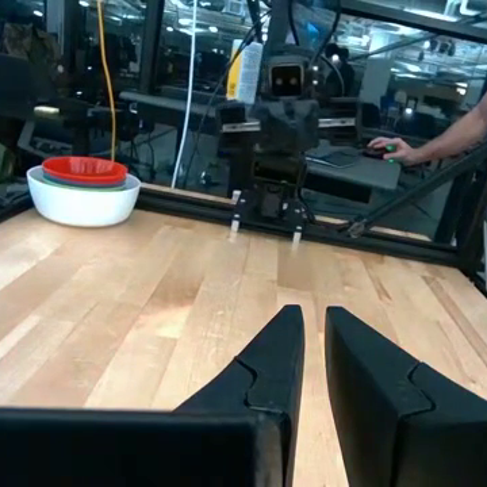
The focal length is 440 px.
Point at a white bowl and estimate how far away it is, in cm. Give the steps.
Pixel: (75, 207)
Endpoints: (31, 194), (134, 203)
Size in the image = √((134 − 31)² + (203 − 194)²) = 103 px
True size ≈ 14.2 cm
Distance from the camera = focal length × true size ÷ size in the image = 440 × 14.2 ÷ 103 = 60.7 cm
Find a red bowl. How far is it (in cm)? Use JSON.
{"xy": [79, 169], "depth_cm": 67.2}
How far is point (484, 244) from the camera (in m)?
0.735
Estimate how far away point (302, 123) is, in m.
0.535
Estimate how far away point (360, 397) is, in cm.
7.5
